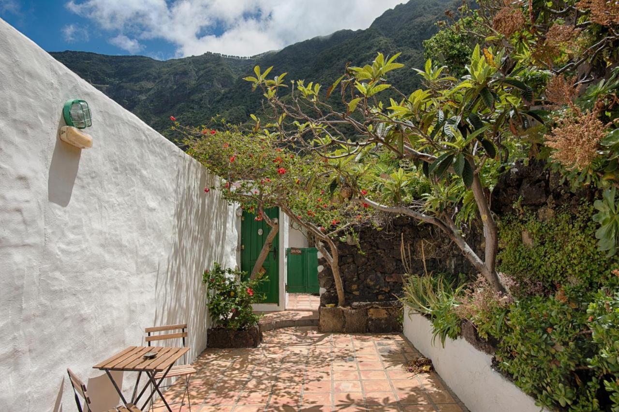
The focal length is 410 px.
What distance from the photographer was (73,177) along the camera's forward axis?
2705mm

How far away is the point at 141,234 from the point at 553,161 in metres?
3.44

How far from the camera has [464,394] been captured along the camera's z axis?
378cm

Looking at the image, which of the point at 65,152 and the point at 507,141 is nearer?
the point at 65,152

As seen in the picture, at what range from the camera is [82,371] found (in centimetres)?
274

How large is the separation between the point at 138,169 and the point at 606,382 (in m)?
3.66

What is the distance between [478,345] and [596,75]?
247 centimetres

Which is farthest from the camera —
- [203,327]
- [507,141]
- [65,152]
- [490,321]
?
[203,327]

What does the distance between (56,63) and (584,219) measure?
12.5ft

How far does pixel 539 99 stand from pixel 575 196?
2.61ft

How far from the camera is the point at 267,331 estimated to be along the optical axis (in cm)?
723

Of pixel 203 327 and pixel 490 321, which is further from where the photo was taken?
pixel 203 327

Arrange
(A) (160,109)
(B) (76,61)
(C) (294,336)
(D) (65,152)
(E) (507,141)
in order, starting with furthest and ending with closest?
(B) (76,61)
(A) (160,109)
(C) (294,336)
(E) (507,141)
(D) (65,152)

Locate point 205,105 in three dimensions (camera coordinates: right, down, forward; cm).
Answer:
(-488, -472, 1900)

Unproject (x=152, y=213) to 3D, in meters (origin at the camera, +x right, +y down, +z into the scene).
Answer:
(-1.55, 0.07, 3.99)

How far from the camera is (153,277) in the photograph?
400 centimetres

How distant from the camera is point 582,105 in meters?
2.80

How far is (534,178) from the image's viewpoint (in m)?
3.72

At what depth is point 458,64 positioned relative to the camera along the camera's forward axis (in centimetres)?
973

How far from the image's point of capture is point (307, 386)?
176 inches

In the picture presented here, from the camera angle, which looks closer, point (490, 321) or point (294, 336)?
point (490, 321)

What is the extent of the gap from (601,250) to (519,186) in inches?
55.8

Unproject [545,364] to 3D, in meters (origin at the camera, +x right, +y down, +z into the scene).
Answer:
(1.42, 0.96, 2.45)
